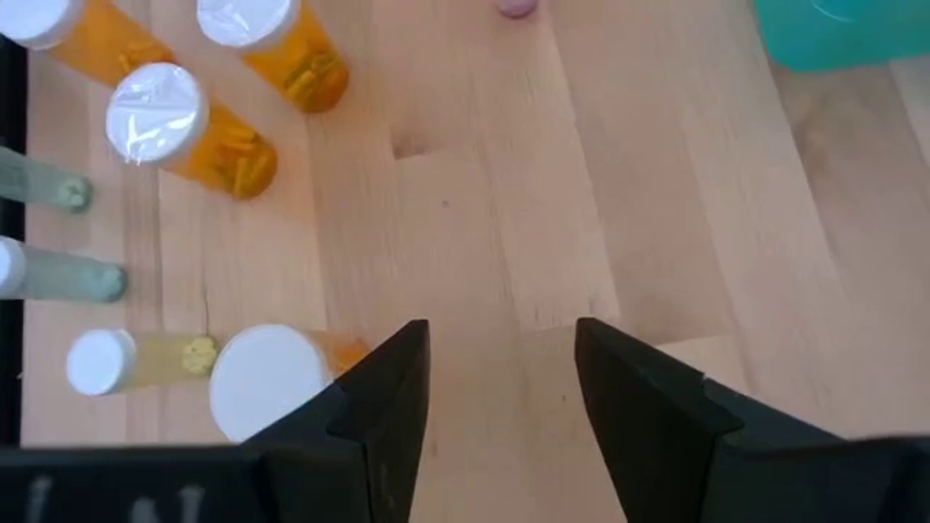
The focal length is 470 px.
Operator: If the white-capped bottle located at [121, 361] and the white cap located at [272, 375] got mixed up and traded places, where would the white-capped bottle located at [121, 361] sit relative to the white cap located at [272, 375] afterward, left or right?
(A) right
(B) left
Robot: A
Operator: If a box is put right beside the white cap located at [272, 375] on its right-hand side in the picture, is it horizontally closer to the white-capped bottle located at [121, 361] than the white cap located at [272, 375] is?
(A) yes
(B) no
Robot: B
